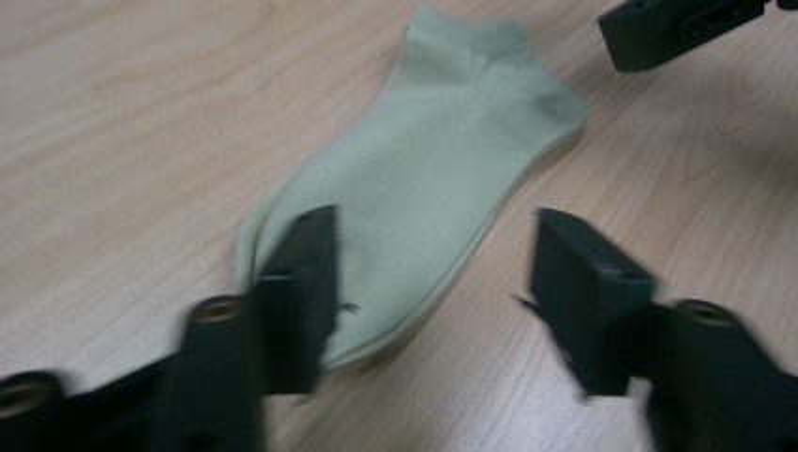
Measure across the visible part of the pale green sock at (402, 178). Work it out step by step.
Physical size ≈ 7.7 cm
Opposite edges: (345, 130), (477, 242)
Size in pixels = √((477 - 345)² + (242 - 130)²) = 173 px
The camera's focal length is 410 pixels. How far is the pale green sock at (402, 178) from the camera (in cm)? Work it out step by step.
Depth = focal length · physical size / size in pixels = 410 · 7.7 / 173 = 18.2 cm
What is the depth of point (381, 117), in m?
0.19
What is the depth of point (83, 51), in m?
0.19
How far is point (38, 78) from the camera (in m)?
0.18
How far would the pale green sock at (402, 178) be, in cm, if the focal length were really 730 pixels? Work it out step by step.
Depth = focal length · physical size / size in pixels = 730 · 7.7 / 173 = 32.5 cm
